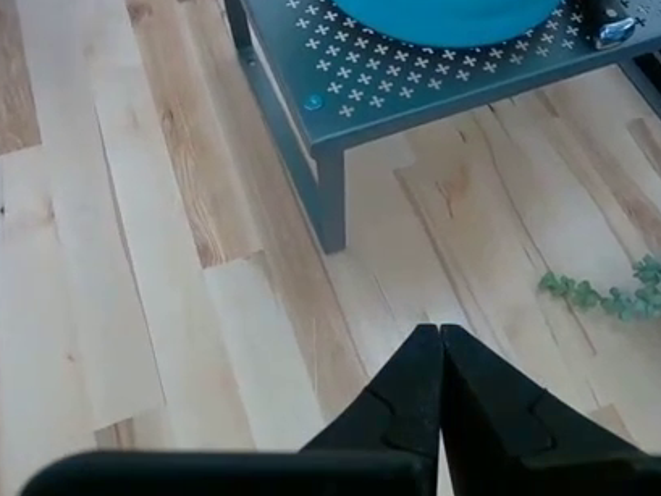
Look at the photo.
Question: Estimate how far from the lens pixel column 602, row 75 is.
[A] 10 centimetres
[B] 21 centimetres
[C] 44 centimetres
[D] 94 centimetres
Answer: C

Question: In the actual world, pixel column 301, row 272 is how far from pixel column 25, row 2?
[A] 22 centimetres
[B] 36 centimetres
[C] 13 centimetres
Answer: B

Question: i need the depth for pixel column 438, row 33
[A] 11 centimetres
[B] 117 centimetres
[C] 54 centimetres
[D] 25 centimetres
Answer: D

